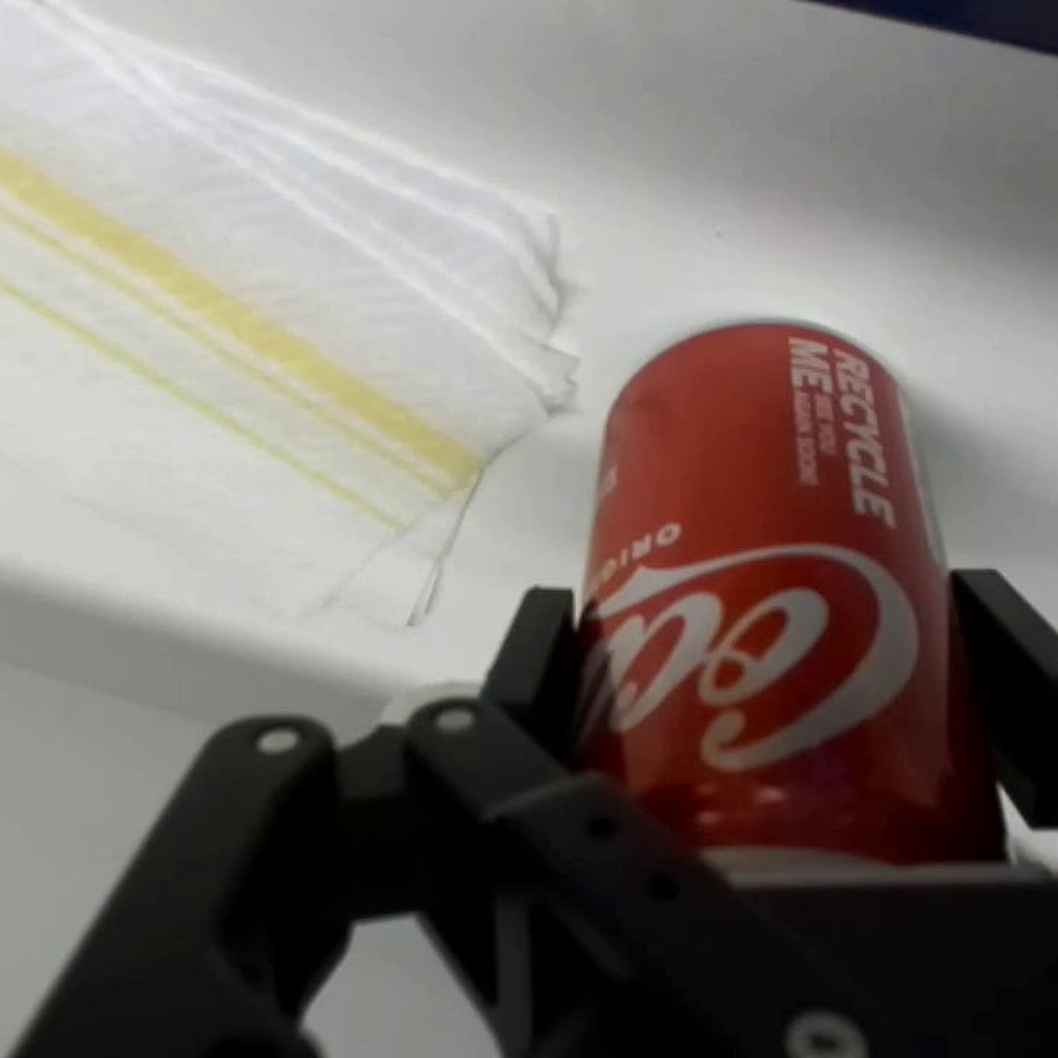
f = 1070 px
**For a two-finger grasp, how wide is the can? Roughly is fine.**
It measures about 2 in.

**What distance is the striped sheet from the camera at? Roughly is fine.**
9 in.

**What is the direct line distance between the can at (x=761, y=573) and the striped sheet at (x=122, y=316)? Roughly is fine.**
6 in

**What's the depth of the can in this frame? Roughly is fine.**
Around 6 in.

